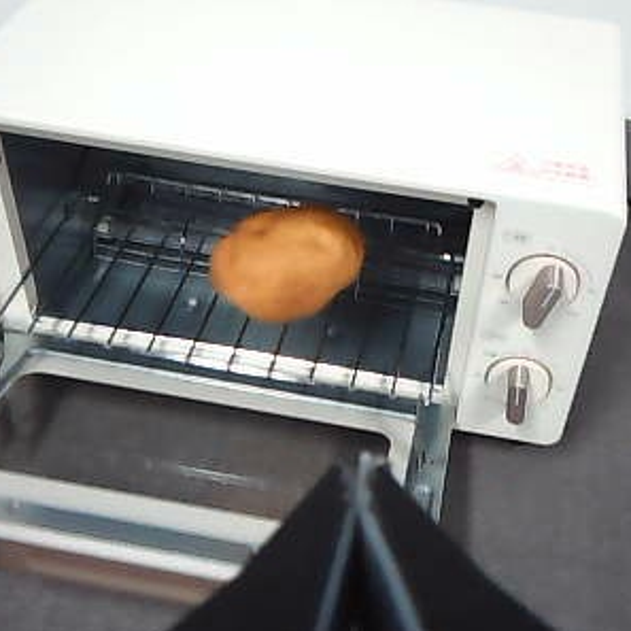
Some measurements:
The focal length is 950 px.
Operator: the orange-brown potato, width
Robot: 8.6 centimeters wide.
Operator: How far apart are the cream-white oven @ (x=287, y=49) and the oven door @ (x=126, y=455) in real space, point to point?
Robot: About 25.9 centimeters, straight-line.
